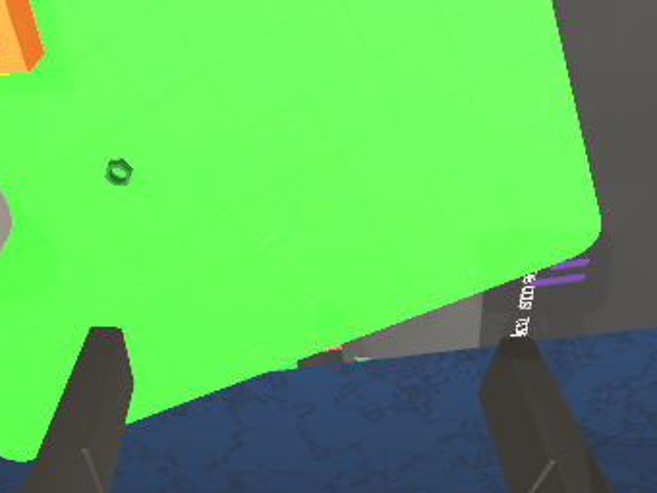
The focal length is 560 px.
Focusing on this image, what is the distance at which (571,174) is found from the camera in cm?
24.3

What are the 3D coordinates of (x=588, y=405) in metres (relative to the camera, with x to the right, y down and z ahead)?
(0.639, 0.395, 1.429)

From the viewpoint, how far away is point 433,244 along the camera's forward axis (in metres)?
0.260

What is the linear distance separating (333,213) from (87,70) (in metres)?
0.111

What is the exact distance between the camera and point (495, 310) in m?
0.289

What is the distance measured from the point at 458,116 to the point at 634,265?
12.2 cm

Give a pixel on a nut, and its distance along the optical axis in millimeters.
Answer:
[118, 178], 225 millimeters

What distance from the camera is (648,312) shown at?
29.7 cm

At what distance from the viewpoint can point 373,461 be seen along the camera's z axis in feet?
5.044

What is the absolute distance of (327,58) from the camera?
206mm

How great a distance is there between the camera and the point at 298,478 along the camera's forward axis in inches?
61.99

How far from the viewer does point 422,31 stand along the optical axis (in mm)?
203

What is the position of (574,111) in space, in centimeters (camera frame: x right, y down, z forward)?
(9.2, -5.0, 22.6)

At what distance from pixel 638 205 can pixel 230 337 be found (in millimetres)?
196
